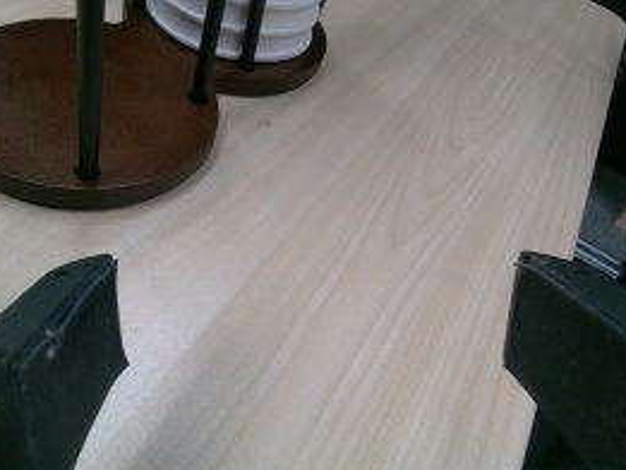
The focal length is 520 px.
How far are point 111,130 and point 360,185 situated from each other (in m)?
0.11

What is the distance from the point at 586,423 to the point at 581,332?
0.01 meters

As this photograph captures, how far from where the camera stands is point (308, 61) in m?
0.27

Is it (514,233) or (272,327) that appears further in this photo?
(514,233)

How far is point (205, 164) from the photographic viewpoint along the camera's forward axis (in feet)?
0.70

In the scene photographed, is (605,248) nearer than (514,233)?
No

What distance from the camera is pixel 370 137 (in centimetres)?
26.2

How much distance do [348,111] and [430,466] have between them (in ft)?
0.57

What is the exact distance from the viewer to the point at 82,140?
16.0 cm

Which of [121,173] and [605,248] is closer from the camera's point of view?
[121,173]

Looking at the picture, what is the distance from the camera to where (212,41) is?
19.9 cm

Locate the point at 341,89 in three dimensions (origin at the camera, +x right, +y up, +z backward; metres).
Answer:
(0.014, 0.077, -0.281)

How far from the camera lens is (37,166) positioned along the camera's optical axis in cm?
17.1

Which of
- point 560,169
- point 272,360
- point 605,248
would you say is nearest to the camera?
point 272,360

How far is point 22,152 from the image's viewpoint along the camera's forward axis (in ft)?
0.57

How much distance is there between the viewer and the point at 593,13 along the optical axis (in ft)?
1.59

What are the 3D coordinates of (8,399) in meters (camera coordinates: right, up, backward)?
(-0.039, -0.021, -0.062)

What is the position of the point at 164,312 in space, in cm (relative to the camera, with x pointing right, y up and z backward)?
(-4.9, -2.5, -16.6)

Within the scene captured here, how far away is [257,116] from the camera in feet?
0.80

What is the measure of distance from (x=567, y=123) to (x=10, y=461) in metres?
0.35

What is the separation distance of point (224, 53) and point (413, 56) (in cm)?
13.8

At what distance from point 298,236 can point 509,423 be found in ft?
0.33

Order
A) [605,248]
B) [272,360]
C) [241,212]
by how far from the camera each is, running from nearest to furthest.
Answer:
[272,360] → [241,212] → [605,248]
